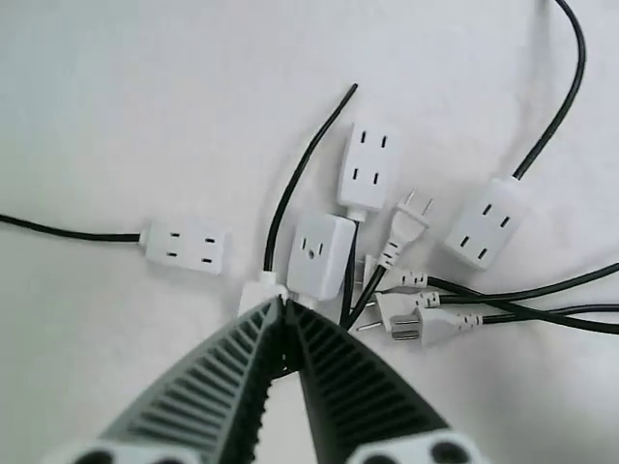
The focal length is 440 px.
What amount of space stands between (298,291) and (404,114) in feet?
0.378

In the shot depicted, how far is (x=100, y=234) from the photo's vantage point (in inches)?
10.49

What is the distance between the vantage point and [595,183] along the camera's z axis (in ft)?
0.806

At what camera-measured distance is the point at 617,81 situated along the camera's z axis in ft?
0.786

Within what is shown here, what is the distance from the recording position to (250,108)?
253 millimetres

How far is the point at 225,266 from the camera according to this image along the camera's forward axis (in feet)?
0.857

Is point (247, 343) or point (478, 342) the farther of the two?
point (478, 342)

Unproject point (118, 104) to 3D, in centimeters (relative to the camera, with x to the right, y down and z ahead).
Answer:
(-10.6, -7.1, 25.8)

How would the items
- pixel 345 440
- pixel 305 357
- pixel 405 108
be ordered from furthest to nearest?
pixel 405 108 → pixel 305 357 → pixel 345 440

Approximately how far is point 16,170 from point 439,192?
0.251 metres

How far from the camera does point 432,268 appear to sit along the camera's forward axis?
254 millimetres

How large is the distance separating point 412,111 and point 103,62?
17.9 centimetres

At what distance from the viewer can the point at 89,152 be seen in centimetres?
26.2

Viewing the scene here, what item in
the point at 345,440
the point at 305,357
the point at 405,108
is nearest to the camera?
the point at 345,440

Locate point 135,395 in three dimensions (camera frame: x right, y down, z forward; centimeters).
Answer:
(-10.0, 10.3, 27.0)

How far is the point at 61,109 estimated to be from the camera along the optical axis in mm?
260

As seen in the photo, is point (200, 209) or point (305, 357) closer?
point (305, 357)

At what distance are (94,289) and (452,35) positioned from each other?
254 mm

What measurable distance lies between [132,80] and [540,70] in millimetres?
229

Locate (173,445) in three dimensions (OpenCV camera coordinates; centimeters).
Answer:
(-2.3, 3.9, 8.0)

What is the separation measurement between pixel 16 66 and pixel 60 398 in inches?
7.97

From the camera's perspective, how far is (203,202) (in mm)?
260

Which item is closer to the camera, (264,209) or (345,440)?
(345,440)
